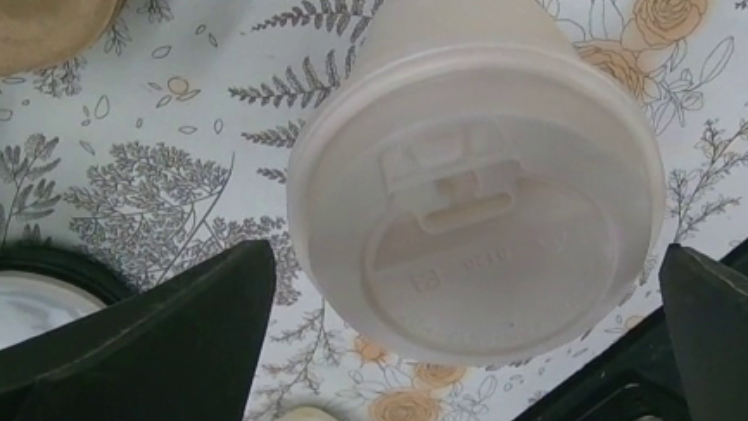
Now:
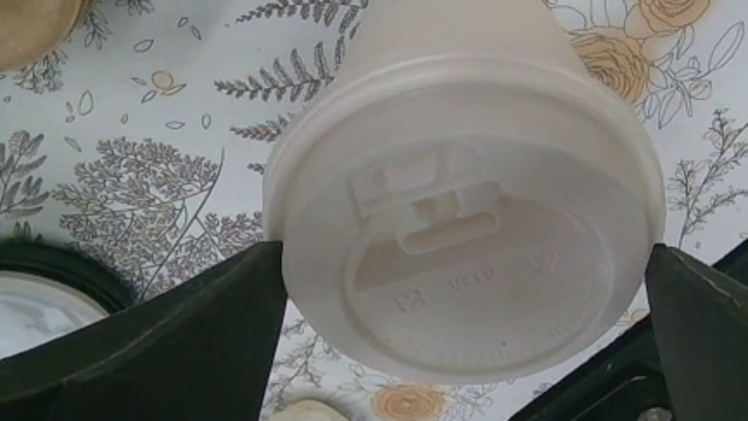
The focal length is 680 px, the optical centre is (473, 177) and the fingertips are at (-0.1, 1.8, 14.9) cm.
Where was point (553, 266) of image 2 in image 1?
[561, 247]
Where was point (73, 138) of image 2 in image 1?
[87, 142]
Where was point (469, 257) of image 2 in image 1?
[484, 241]
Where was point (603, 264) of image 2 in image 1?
[608, 245]
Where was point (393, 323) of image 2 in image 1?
[407, 303]
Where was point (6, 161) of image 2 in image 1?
[20, 163]
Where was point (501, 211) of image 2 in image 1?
[516, 192]
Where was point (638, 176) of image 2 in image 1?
[644, 163]
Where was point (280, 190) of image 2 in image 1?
[308, 170]
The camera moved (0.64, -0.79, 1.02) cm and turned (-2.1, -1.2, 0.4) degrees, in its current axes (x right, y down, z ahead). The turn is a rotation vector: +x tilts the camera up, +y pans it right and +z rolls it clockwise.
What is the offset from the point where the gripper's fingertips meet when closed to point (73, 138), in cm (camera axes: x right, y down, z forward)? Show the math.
Same point in image 1: (87, 142)
Lens distortion: small
With the camera's turn undone = (87, 142) rotated by (2.1, 1.2, -0.4) degrees = (104, 120)
Disparity in x = 104 - 73 = 31 px
Pixels from centre = 104 - 473 = -369 px
Depth = (focal length * move right - pixels from centre * move ahead) / disparity = (680 * 0.64 - (-369) * 1.02) / 31 = (435.2 - (-376.38)) / 31 = 811.58 / 31 = 26.2 cm
Right of the camera ~ -15.6 cm
Down from the camera ~ -1.5 cm
From the fingertips = (right, down, depth) - fingertips = (-15.6, -1.5, 26.2) - (-0.1, 1.8, 14.9) = (-15.5, -3.3, 11.3) cm
Between the fingers? no
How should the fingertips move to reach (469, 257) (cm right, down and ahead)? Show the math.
Same point in image 1: (484, 241)
Lens distortion: small
With the camera's turn undone = (484, 241) rotated by (2.1, 1.2, -0.4) degrees = (499, 216)
Disparity in y = 216 - 257 = -41 px
Pixels from centre = 216 - 177 = 39 px
Depth = (focal length * move down - pixels from centre * move ahead) / disparity = (680 * (-0.79) - 39 * 1.02) / (-41) = (-537.2 - 39.78) / (-41) = -576.98 / (-41) = 14.1 cm
Right of the camera = (x - centre x) * depth / focal length = (469 - 473) * 14.1 / 680 = -0.1 cm
Down from the camera = (y - centre y) * depth / focal length = (257 - 177) * 14.1 / 680 = 1.7 cm
From the fingertips = (right, down, depth) - fingertips = (-0.1, 1.7, 14.1) - (-0.1, 1.8, 14.9) = (0.0, -0.1, -0.8) cm
Between the fingers? yes
